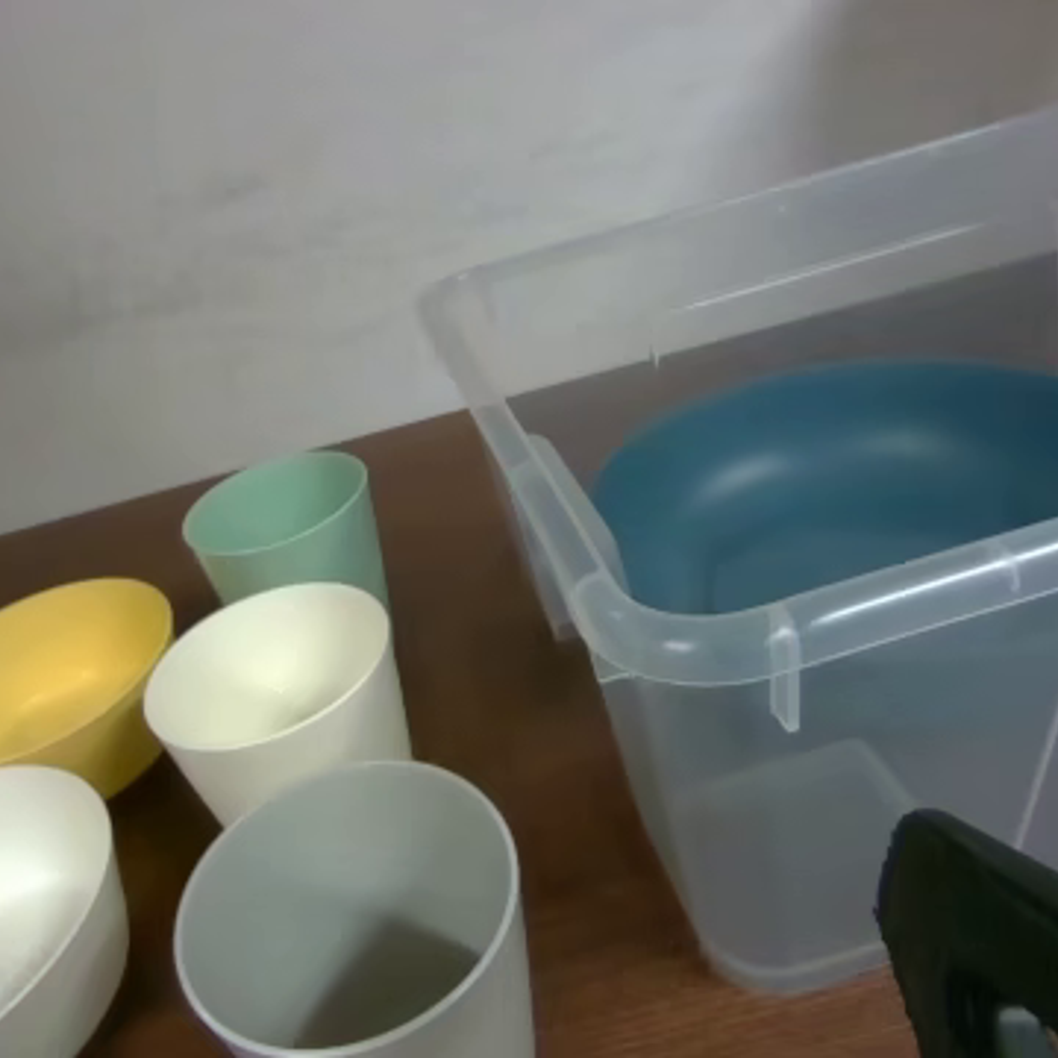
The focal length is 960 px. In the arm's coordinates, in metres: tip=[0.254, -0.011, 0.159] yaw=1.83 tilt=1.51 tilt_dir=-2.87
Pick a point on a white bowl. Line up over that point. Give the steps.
White bowl: at (27, 812)
Spot straight below the gripper: below the image
Offset right in the image ≈ -0.175 m
Offset up in the image ≈ 0.171 m
Image right, in the arm's axes = (cos(yaw), sin(yaw)) = (cos(1.83), sin(1.83)) = (-0.256, 0.967)
Image up, in the arm's axes = (-sin(yaw), cos(yaw)) = (-0.967, -0.256)
Move = offset right * image right + offset up * image up = -0.175 * (-0.256, 0.967) + 0.171 * (-0.967, -0.256) = (-0.121, -0.213) m
Goal = tip + move = (0.254, -0.011) + (-0.121, -0.213) = (0.133, -0.224) m
Distance to move = sqrt((-0.121)^2 + (-0.213)^2) = 0.245 m
Lined up already (within 0.02 m)? 0.245 >= 0.02, so no
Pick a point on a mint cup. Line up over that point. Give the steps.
Mint cup: at (295, 545)
Spot straight below the gripper: below the image
Offset right in the image ≈ -0.071 m
Offset up in the image ≈ 0.228 m
Image right, in the arm's axes = (cos(yaw), sin(yaw)) = (cos(1.83), sin(1.83)) = (-0.256, 0.967)
Image up, in the arm's axes = (-sin(yaw), cos(yaw)) = (-0.967, -0.256)
Move = offset right * image right + offset up * image up = -0.071 * (-0.256, 0.967) + 0.228 * (-0.967, -0.256) = (-0.202, -0.127) m
Goal = tip + move = (0.254, -0.011) + (-0.202, -0.127) = (0.052, -0.138) m
Distance to move = sqrt((-0.202)^2 + (-0.127)^2) = 0.239 m
Lined up already (within 0.02 m)? 0.239 >= 0.02, so no
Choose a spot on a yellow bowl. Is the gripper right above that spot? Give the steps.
Yellow bowl: at (19, 695)
Spot straight below the gripper: below the image
Offset right in the image ≈ -0.229 m
Offset up in the image ≈ 0.272 m
Image right, in the arm's axes = (cos(yaw), sin(yaw)) = (cos(1.83), sin(1.83)) = (-0.256, 0.967)
Image up, in the arm's axes = (-sin(yaw), cos(yaw)) = (-0.967, -0.256)
Move = offset right * image right + offset up * image up = -0.229 * (-0.256, 0.967) + 0.272 * (-0.967, -0.256) = (-0.204, -0.291) m
Goal = tip + move = (0.254, -0.011) + (-0.204, -0.291) = (0.050, -0.302) m
Distance to move = sqrt((-0.204)^2 + (-0.291)^2) = 0.355 m
Lined up (within 0.02 m)? 0.355 >= 0.02, so no
